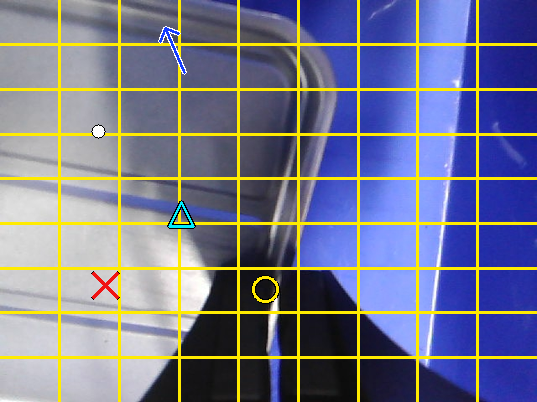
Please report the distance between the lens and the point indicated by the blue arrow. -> Around 0.099 metres
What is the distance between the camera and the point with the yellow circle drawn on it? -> Around 0.102 metres
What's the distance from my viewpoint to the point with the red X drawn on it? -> Around 0.123 metres
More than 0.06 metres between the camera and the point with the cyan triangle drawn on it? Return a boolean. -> True
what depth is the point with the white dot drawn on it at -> Around 0.108 metres
